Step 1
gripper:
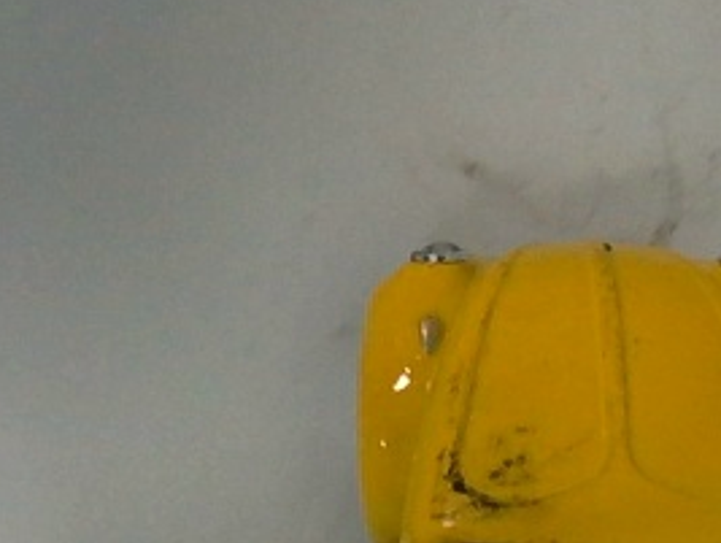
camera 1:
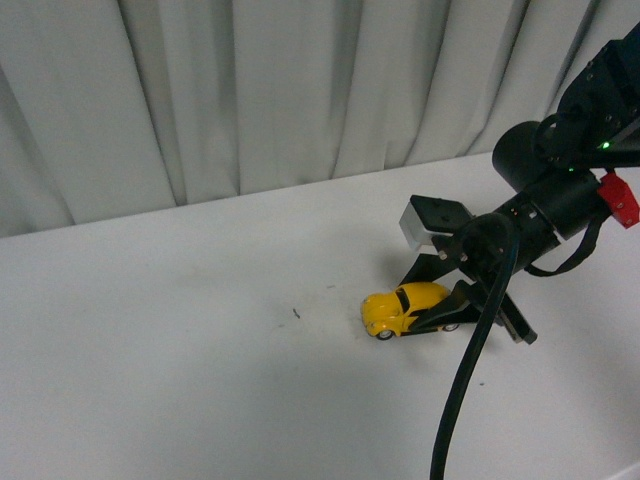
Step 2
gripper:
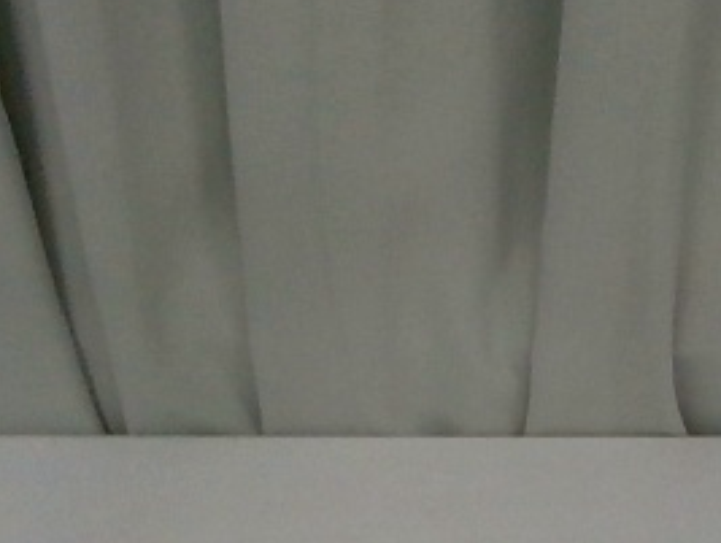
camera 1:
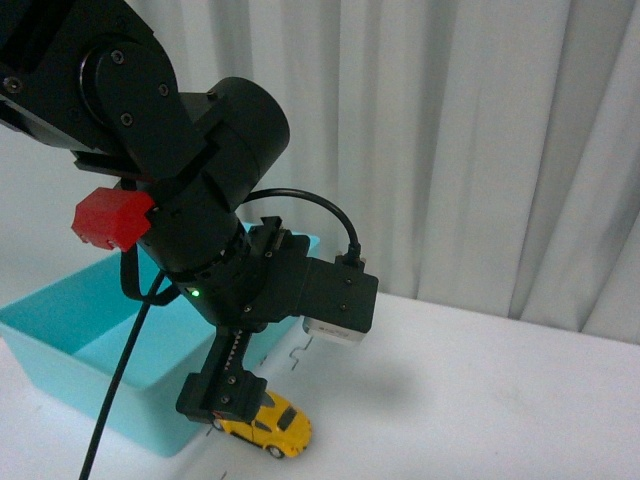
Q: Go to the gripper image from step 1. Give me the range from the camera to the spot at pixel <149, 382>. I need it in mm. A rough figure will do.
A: Roughly 122 millimeters
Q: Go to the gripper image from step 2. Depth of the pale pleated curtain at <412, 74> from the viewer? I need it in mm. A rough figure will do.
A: Roughly 478 millimeters
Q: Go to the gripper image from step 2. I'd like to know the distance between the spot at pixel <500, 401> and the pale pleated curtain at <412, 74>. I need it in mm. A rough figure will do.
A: Roughly 189 millimeters
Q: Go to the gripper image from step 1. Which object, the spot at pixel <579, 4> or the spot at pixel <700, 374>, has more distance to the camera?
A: The spot at pixel <579, 4>
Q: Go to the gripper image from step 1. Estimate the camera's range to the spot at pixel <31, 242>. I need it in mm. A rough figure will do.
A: Roughly 129 millimeters
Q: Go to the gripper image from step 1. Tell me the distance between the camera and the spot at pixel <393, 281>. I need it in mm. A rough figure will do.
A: Roughly 101 millimeters
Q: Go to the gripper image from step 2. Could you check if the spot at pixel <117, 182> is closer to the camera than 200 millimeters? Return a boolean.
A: False
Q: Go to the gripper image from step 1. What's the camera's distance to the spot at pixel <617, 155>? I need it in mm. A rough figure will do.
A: Roughly 128 millimeters
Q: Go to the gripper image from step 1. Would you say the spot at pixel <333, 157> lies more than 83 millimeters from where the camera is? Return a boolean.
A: True
